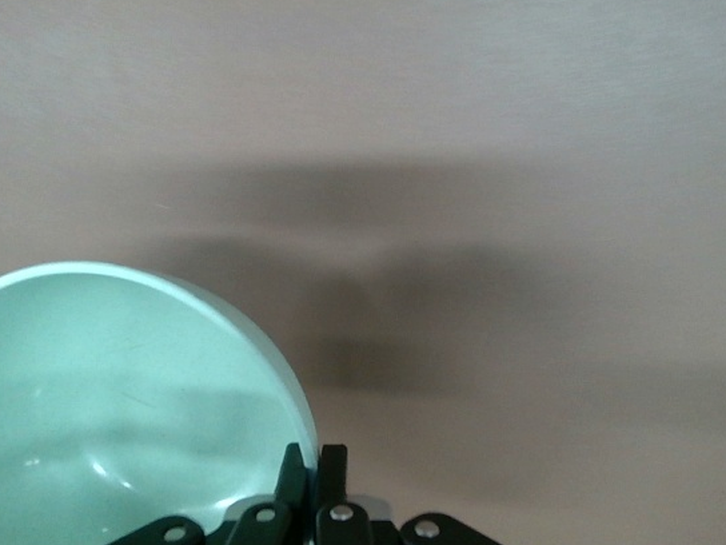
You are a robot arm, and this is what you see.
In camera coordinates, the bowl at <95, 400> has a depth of 0.180 m.
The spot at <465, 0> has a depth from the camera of 0.211 m.
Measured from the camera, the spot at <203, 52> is 0.239 m away.
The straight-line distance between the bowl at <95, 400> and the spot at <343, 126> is 0.152 m.
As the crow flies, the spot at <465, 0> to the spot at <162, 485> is 0.224 m.
